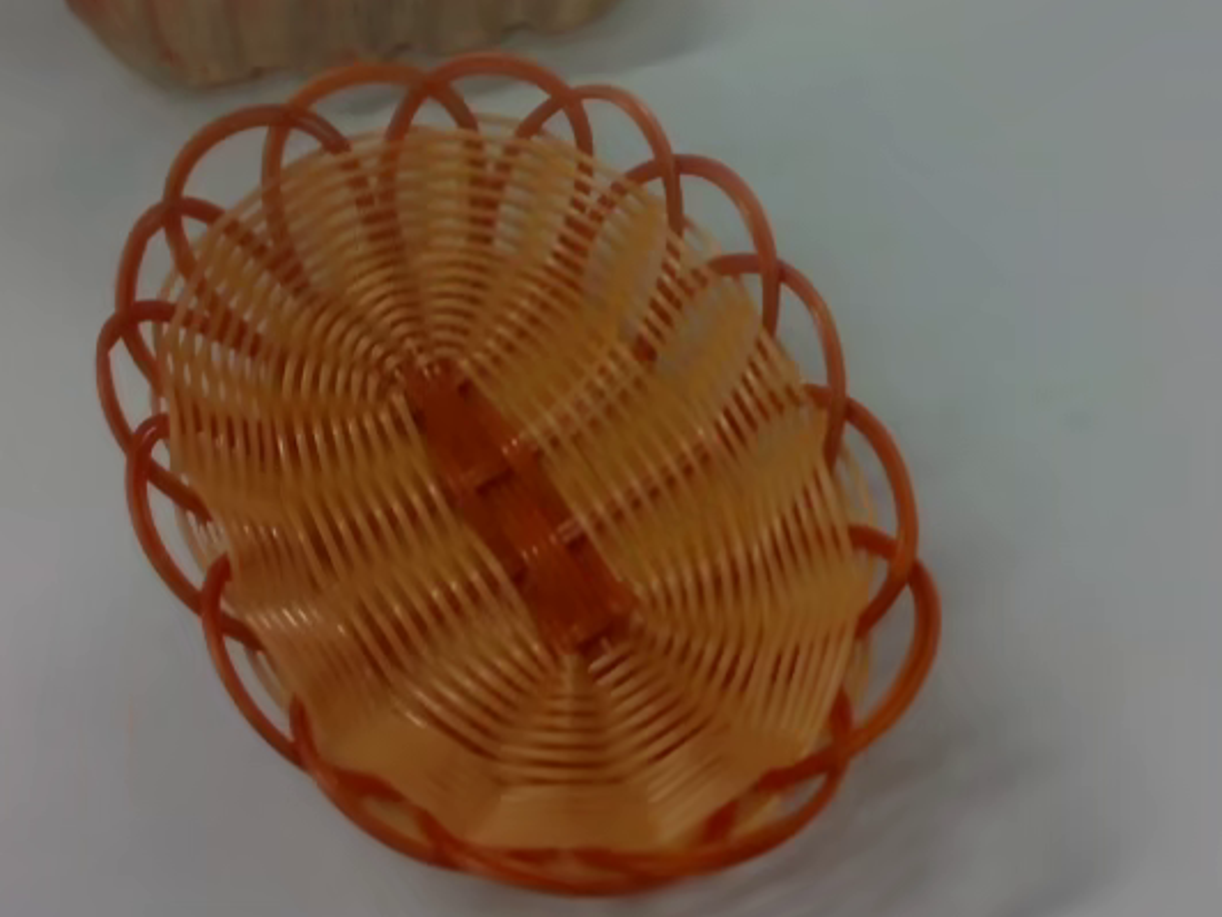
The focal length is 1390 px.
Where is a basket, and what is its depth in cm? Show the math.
Location: (552, 575)
Opposite edges: (202, 630), (831, 316)
Size in pixels = √((831 − 202)² + (630 − 316)²) = 703 px
Actual size ≈ 12.1 cm
Depth = focal length × actual size ÷ size in pixels = 1390 × 12.1 ÷ 703 = 23.9 cm
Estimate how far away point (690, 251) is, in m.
0.274
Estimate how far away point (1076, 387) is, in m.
0.290
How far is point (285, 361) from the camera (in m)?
0.283
